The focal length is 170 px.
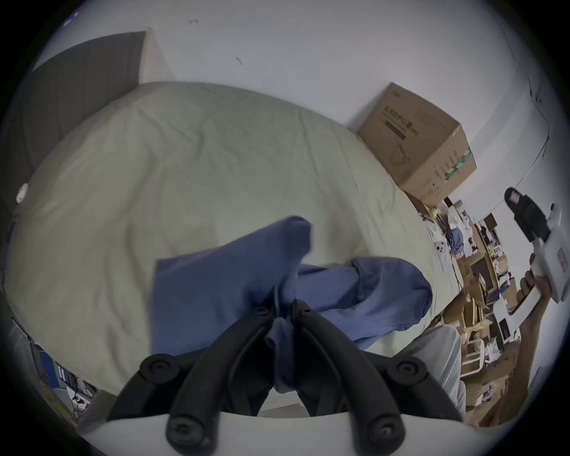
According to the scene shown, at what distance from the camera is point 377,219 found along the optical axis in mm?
429

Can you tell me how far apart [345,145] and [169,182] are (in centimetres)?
73.9

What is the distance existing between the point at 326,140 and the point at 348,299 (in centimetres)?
60.5

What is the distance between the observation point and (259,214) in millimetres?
277

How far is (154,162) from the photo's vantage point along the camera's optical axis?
24.4cm

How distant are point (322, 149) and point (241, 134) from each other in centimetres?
28.2

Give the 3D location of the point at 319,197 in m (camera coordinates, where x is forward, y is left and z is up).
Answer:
(0.368, -0.076, 0.069)

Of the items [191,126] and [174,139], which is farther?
[191,126]

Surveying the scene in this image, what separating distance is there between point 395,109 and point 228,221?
116.1 cm

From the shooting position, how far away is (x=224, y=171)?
30.0 centimetres

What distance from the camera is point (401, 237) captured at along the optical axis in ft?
1.463

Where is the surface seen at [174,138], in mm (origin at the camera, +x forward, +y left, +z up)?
(299, 257, 209)

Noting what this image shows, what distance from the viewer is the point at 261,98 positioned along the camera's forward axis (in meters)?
0.688

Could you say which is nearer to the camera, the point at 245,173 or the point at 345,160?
the point at 245,173

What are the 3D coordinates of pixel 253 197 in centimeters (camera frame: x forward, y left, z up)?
(29.2, 5.7, 5.5)

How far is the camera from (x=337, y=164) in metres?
0.514

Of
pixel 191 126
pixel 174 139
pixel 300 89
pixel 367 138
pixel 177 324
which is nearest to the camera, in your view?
pixel 177 324

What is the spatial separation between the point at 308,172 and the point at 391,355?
1.493 ft

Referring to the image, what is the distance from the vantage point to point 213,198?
10.09 inches

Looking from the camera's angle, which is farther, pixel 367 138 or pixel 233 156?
pixel 367 138

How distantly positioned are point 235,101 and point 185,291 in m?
0.726

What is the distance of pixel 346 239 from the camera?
1.081 feet

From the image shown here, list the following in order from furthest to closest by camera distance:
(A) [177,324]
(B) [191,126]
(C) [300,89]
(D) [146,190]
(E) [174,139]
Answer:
1. (C) [300,89]
2. (B) [191,126]
3. (E) [174,139]
4. (D) [146,190]
5. (A) [177,324]
